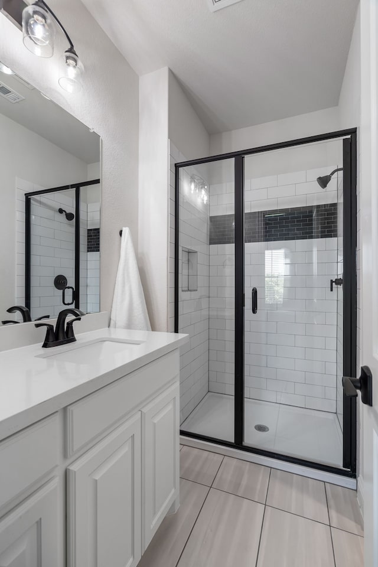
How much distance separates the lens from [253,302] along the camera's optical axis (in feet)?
7.14

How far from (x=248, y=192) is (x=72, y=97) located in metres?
1.23

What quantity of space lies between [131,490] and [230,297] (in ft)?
4.59

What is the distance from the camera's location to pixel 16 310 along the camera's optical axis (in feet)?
3.75

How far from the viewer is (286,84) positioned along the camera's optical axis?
212cm

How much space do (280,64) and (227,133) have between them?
0.92 metres

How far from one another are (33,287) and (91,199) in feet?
2.04

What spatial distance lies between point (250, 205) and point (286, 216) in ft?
1.15

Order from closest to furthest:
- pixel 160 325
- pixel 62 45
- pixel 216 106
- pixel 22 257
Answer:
1. pixel 22 257
2. pixel 62 45
3. pixel 160 325
4. pixel 216 106

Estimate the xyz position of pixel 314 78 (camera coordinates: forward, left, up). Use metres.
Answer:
(2.04, -0.94, 1.53)

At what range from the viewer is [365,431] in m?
0.66

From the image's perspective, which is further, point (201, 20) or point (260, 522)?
point (201, 20)

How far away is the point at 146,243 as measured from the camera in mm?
2016

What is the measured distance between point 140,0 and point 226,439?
2.72 m

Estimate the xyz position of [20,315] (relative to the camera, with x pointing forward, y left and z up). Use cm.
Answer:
(116, 72, -13)

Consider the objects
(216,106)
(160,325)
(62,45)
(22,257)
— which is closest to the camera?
(22,257)

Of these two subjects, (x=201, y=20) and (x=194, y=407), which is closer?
(x=201, y=20)

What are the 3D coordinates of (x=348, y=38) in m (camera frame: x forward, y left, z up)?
(1.69, -0.99, 1.52)

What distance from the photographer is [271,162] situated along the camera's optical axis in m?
2.12

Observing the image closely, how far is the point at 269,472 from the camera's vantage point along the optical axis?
1.67 m

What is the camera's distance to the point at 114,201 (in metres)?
1.77

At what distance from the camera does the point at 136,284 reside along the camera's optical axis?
178cm
